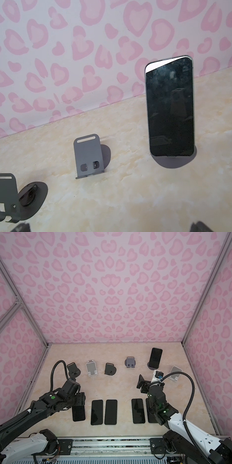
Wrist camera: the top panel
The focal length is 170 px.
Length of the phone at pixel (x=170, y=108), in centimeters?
18 centimeters

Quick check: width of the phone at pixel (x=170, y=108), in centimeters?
7 centimeters

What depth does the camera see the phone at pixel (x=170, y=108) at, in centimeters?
27 centimeters

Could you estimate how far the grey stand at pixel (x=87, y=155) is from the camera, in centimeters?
35 centimeters

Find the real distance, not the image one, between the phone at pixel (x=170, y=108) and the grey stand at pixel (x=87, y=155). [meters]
0.18 meters

